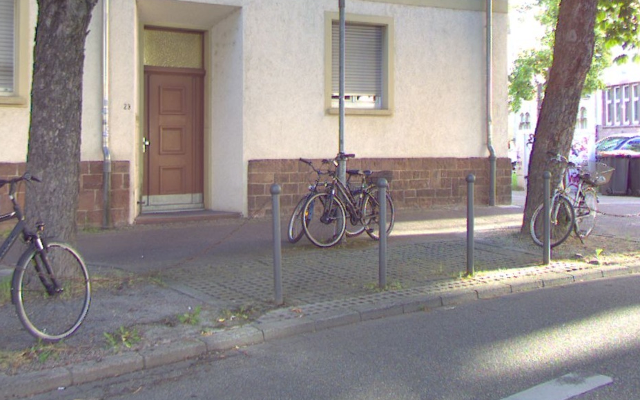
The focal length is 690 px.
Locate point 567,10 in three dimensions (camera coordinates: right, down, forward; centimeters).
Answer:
(339, -255, 979)

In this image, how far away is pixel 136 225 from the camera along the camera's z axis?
9.97 metres

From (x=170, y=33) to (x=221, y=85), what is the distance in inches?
92.6

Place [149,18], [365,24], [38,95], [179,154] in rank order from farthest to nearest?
[365,24] > [179,154] > [149,18] > [38,95]

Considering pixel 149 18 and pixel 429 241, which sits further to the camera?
pixel 149 18

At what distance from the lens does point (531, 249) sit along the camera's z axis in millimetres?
9091

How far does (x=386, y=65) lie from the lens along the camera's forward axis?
12874 mm

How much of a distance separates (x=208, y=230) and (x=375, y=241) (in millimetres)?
2375

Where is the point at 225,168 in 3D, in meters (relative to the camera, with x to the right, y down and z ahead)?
(-1.61, -0.50, 11.54)

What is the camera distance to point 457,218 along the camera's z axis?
466 inches

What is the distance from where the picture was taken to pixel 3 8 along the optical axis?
890 cm

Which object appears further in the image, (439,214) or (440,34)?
(440,34)

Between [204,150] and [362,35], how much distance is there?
3628mm

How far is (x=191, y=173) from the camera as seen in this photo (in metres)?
11.6

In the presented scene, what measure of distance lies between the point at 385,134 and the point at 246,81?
9.89 ft

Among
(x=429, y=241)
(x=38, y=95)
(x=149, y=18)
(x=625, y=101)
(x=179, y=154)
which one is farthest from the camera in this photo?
(x=625, y=101)

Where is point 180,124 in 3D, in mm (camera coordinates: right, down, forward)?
(-2370, -1221, 11412)

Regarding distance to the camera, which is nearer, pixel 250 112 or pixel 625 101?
pixel 250 112

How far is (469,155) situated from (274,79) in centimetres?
441

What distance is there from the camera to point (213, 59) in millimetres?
11477

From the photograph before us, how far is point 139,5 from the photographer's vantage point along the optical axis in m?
10.3

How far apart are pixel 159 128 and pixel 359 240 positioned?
4.06m

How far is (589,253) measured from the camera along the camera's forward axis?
29.1ft
